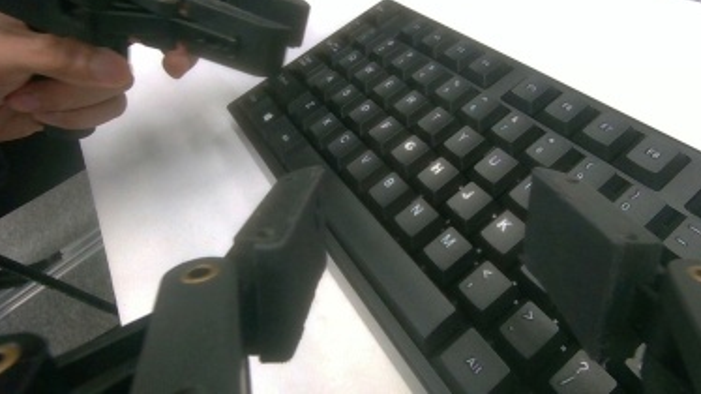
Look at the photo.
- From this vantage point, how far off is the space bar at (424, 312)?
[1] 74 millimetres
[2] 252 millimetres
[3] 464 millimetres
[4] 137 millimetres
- 4
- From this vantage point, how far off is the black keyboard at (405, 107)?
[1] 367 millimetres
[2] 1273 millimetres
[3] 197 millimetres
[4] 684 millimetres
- 3
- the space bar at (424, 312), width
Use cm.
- 1.7 centimetres
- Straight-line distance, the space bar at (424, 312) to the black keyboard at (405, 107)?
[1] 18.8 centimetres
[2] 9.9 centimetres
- 2
